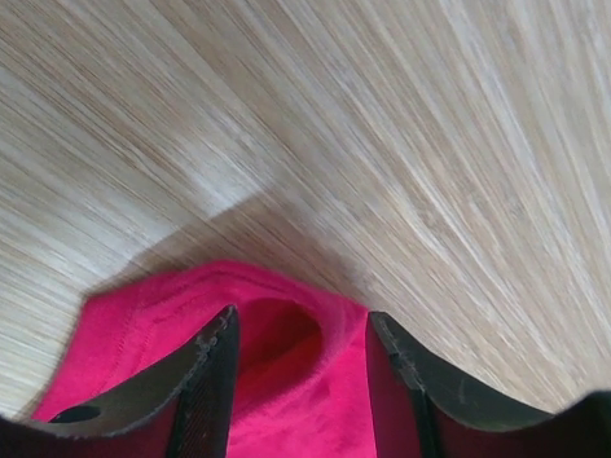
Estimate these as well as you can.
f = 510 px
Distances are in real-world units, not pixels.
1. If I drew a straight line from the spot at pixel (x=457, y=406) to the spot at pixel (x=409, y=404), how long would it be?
0.8 centimetres.
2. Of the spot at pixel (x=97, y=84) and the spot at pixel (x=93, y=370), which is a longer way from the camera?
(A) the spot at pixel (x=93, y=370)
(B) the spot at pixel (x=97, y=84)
A
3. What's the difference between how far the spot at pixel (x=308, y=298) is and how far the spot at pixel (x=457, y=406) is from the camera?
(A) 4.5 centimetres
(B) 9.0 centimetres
B
